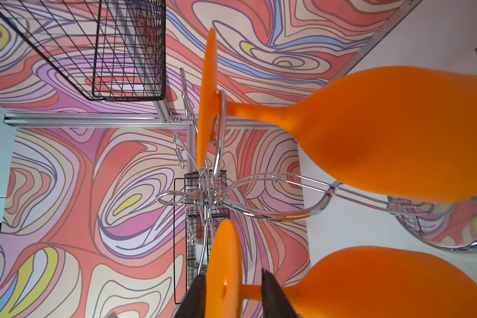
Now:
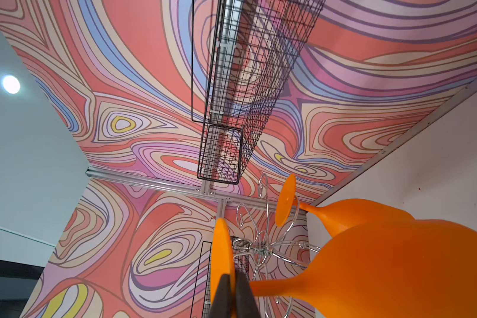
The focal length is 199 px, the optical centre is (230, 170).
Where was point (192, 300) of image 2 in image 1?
[173, 240]
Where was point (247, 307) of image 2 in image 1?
on the gripper
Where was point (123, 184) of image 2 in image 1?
[61, 128]
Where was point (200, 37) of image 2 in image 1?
out of view
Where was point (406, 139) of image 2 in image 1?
out of view
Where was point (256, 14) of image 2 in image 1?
out of view
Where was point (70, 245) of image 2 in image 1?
[21, 211]
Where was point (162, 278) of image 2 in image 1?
[137, 225]
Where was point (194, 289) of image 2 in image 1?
[174, 230]
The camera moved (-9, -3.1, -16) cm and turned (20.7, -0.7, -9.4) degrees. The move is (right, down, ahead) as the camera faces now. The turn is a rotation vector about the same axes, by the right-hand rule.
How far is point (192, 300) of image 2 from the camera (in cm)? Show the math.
Same point in image 1: (173, 240)
Lens distortion: small, but non-square pixels can throw off triangulation
Estimated depth ≈ 70.0 cm
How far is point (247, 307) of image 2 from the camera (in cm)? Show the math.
Same point in image 1: it moves with the camera, so can't triangulate
Estimated depth ≈ 7.0 cm
